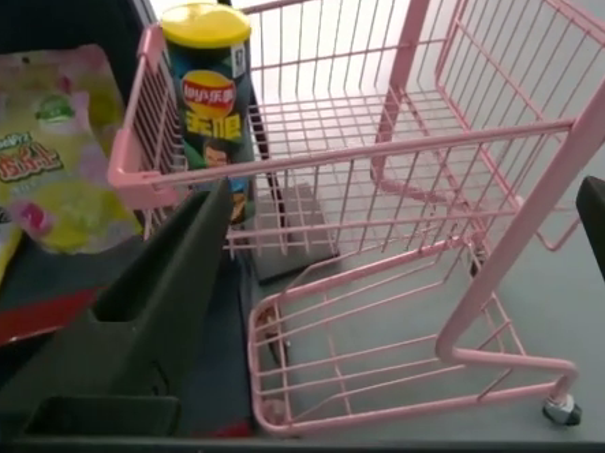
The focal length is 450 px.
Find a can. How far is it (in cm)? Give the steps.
Location: (208, 29)
Endpoints: (175, 89), (249, 77)
Size in pixels = sqrt((249 - 175)^2 + (89 - 77)^2) = 75 px
Physical size ≈ 6.0 cm
Depth = focal length * physical size / size in pixels = 450 * 6.0 / 75 = 36.0 cm
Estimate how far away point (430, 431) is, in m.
0.907
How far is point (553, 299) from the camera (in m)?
1.130
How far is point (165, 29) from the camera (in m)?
0.332
